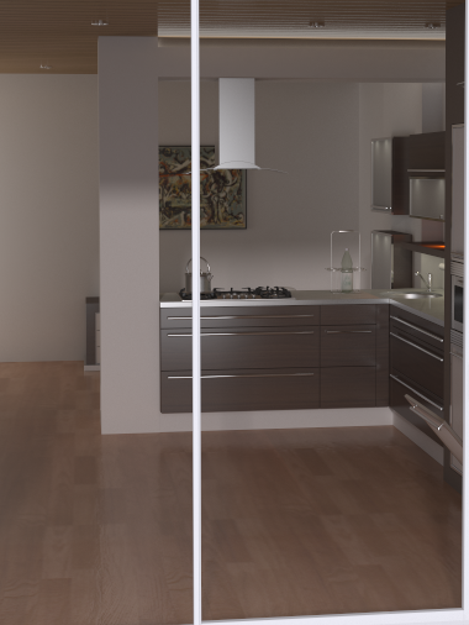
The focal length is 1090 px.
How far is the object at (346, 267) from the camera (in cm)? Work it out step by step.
Edges: (347, 248), (346, 291)
True size: about 31.2 cm
Size in pixels = sqrt((347 - 346)^2 + (291 - 248)^2) = 43 px
Depth = focal length * true size / size in pixels = 1090 * 31.2 / 43 = 790.9 cm
